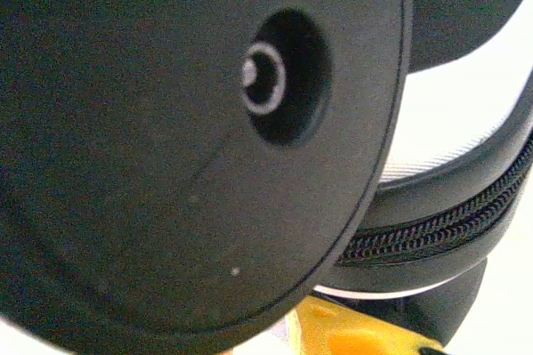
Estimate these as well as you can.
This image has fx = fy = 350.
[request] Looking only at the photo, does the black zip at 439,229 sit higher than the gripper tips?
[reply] Yes.
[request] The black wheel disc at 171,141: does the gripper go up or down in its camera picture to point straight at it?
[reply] Up.
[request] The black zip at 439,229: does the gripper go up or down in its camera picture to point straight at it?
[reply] Up.
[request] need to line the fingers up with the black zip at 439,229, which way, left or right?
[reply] Right.
